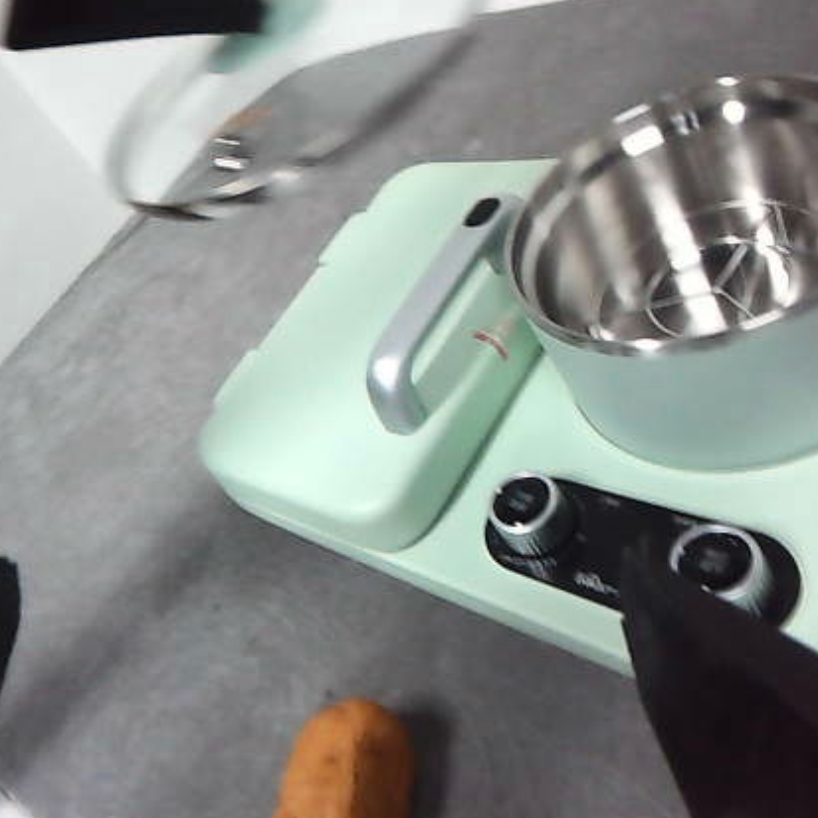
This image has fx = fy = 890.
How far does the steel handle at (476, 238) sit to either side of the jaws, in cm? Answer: right by 7.8
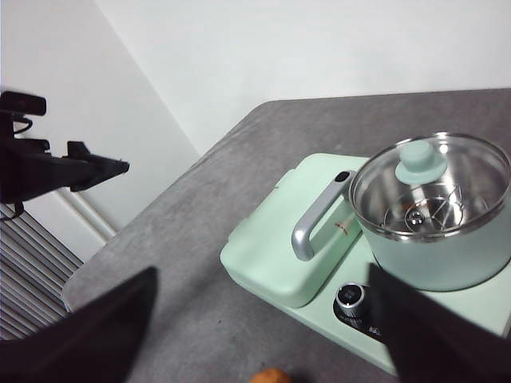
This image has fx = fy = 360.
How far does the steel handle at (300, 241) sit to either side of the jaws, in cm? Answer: right by 4.6
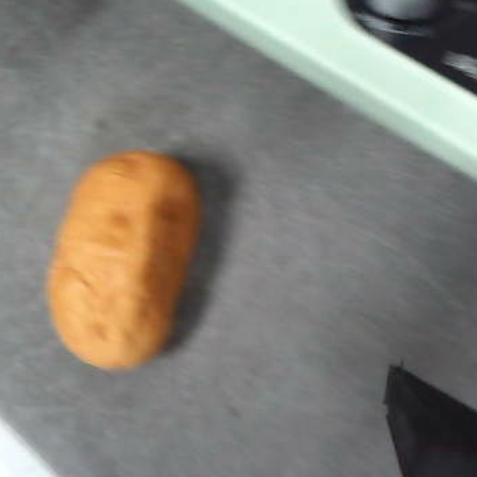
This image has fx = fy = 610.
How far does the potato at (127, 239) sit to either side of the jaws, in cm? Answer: left by 2.1
